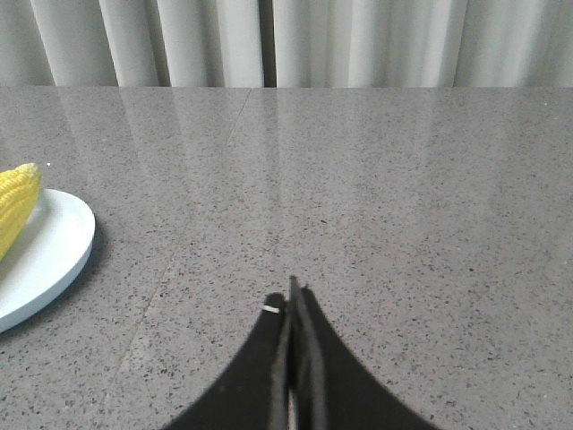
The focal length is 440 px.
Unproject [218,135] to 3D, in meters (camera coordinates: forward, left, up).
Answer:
(0.559, 0.083, 0.087)

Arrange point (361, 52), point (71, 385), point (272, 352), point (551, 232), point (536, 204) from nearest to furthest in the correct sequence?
point (272, 352), point (71, 385), point (551, 232), point (536, 204), point (361, 52)

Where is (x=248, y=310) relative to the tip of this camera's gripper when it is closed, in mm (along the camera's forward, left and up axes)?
(194, 28, -43)

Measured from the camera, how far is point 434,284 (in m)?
0.328

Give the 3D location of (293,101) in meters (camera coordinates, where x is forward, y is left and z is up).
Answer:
(0.650, -0.014, 0.152)

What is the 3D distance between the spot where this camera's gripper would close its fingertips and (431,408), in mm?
175

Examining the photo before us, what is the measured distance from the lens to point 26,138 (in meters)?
0.567

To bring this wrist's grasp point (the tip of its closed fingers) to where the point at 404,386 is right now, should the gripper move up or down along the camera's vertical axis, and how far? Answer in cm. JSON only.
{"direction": "down", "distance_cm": 7.4}

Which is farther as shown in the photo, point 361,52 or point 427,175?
point 361,52

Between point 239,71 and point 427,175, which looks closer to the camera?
point 427,175

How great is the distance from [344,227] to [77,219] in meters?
0.235

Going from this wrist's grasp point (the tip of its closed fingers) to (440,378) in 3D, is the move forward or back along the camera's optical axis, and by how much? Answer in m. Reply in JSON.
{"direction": "forward", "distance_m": 0.147}

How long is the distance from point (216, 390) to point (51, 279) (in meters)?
0.318

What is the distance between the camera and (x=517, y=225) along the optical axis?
0.385 meters

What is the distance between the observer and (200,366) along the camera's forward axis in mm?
275

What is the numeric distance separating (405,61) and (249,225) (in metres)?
0.436

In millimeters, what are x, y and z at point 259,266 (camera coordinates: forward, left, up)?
(349, 19, -49)

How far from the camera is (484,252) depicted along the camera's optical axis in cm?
35.7

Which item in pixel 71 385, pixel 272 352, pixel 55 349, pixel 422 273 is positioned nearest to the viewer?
pixel 272 352

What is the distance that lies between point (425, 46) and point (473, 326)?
49.8 centimetres

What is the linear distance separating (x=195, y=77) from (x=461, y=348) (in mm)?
593

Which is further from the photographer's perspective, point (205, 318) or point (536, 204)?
point (536, 204)

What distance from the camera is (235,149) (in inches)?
20.70

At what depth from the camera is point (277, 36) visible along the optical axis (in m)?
0.675

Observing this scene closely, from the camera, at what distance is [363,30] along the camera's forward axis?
25.73 inches

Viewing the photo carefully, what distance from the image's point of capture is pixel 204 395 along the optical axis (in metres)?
0.070

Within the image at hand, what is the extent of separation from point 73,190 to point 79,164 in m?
0.060
